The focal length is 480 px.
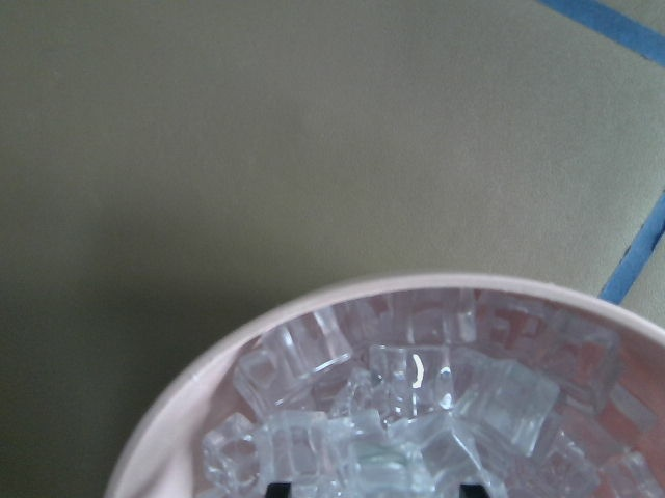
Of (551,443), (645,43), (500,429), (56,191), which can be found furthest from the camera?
(56,191)

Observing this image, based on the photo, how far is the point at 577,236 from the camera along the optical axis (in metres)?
0.21

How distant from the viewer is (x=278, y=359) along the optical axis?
16.4cm

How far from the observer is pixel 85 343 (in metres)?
0.23

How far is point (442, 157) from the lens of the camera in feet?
0.68

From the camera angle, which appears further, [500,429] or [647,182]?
[647,182]

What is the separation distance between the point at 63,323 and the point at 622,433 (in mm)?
243

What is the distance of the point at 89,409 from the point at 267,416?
0.12 m

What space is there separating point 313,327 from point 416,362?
0.04 meters

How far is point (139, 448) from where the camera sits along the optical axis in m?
0.13

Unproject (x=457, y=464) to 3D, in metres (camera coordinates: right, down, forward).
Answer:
(0.041, 0.072, 0.160)

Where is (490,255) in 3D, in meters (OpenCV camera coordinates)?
(0.070, 0.004, 0.214)

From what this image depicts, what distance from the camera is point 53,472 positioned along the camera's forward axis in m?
0.25

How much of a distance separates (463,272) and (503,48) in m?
0.10

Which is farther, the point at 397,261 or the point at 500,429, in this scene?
the point at 397,261

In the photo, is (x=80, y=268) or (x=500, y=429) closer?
(x=500, y=429)

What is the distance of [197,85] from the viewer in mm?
208

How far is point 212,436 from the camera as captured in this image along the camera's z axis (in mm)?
187

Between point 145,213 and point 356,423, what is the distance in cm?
13.2

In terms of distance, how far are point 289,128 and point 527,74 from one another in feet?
0.34

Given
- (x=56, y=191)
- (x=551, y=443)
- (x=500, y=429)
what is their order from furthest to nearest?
(x=56, y=191)
(x=551, y=443)
(x=500, y=429)

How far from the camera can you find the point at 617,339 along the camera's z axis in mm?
142

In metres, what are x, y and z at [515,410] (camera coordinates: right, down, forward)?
(0.057, 0.051, 0.150)
